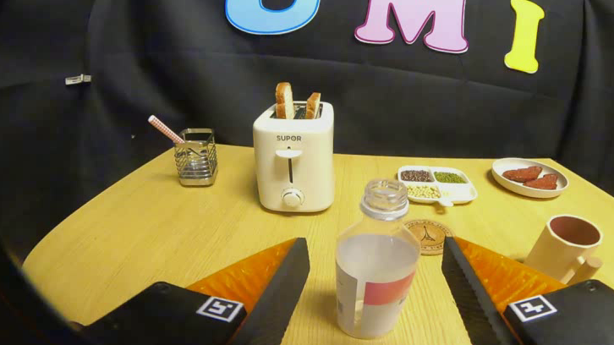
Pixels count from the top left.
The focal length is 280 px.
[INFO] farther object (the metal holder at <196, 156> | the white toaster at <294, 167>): metal holder
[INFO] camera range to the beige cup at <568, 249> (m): 0.175
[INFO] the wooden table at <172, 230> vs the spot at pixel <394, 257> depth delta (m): 0.208
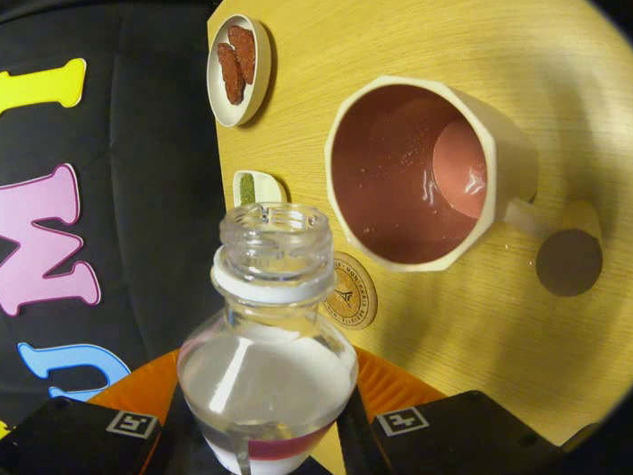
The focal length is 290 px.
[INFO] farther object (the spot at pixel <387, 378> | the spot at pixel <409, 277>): spot at pixel <409, 277>
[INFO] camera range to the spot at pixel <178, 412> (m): 0.073
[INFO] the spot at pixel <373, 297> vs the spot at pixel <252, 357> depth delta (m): 0.192
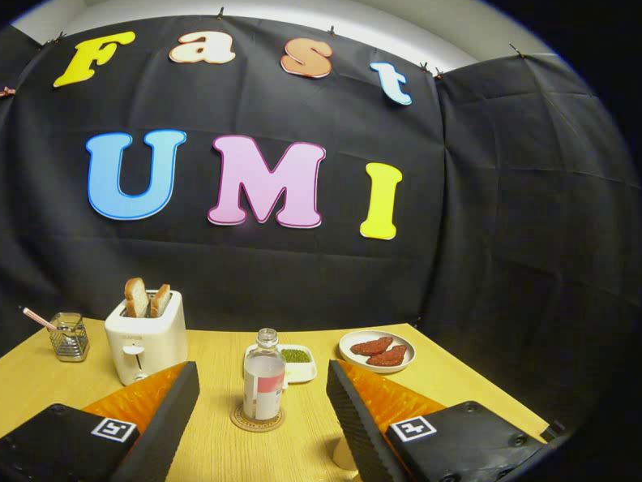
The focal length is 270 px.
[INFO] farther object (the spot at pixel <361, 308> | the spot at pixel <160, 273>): spot at pixel <361, 308>
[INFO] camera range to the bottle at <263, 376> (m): 0.300
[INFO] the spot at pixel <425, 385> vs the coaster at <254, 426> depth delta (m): 0.178
